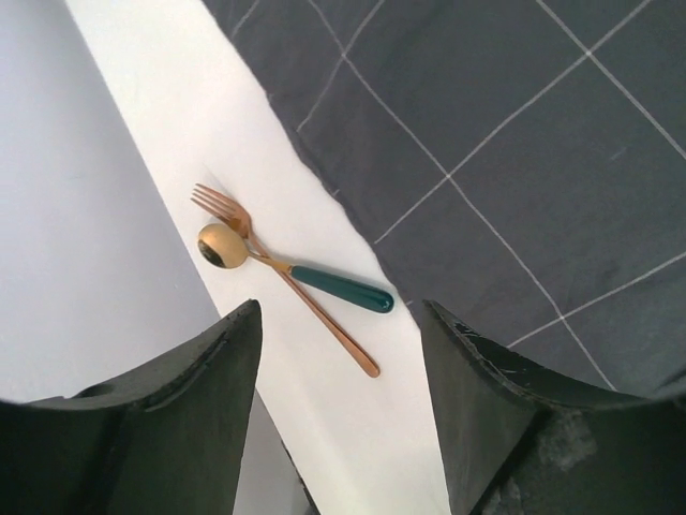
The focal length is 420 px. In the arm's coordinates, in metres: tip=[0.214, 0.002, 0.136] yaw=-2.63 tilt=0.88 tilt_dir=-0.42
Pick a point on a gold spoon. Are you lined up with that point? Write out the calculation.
Gold spoon: at (222, 246)
Where the gripper would land if lowered vertically: (461, 254)
Offset right in the image ≈ -0.197 m
Offset up in the image ≈ -0.011 m
Image right, in the arm's axes = (cos(yaw), sin(yaw)) = (cos(-2.63), sin(-2.63)) = (-0.872, -0.490)
Image up, in the arm's axes = (-sin(yaw), cos(yaw)) = (0.490, -0.872)
Move = offset right × image right + offset up × image up = -0.197 × (-0.872, -0.490) + (-0.011) × (0.490, -0.872) = (0.166, 0.106) m
Target = tip + move = (0.214, 0.002) + (0.166, 0.106) = (0.380, 0.108) m
Distance to move = √(0.166² + 0.106²) = 0.197 m
Lined up (within 0.02 m)? 0.197 ≥ 0.02, so no
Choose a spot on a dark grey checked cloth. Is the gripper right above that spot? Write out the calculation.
Dark grey checked cloth: at (498, 140)
Where the gripper would land if lowered vertically: (461, 254)
Offset right in the image ≈ 0.018 m
Offset up in the image ≈ 0.065 m
Image right, in the arm's axes = (cos(yaw), sin(yaw)) = (cos(-2.63), sin(-2.63)) = (-0.872, -0.490)
Image up, in the arm's axes = (-sin(yaw), cos(yaw)) = (0.490, -0.872)
Move = offset right × image right + offset up × image up = 0.018 × (-0.872, -0.490) + 0.065 × (0.490, -0.872) = (0.016, -0.066) m
Target = tip + move = (0.214, 0.002) + (0.016, -0.066) = (0.230, -0.064) m
Distance to move = √(0.016² + (-0.066)²) = 0.068 m
Lined up (within 0.02 m)? 0.068 ≥ 0.02, so no
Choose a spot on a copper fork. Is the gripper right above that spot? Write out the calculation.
Copper fork: at (215, 203)
Where the gripper would land if lowered vertically: (461, 254)
Offset right in the image ≈ -0.222 m
Offset up in the image ≈ 0.021 m
Image right, in the arm's axes = (cos(yaw), sin(yaw)) = (cos(-2.63), sin(-2.63)) = (-0.872, -0.490)
Image up, in the arm's axes = (-sin(yaw), cos(yaw)) = (0.490, -0.872)
Move = offset right × image right + offset up × image up = -0.222 × (-0.872, -0.490) + 0.021 × (0.490, -0.872) = (0.204, 0.090) m
Target = tip + move = (0.214, 0.002) + (0.204, 0.090) = (0.418, 0.092) m
Distance to move = √(0.204² + 0.090²) = 0.223 m
Lined up (within 0.02 m)? 0.223 ≥ 0.02, so no
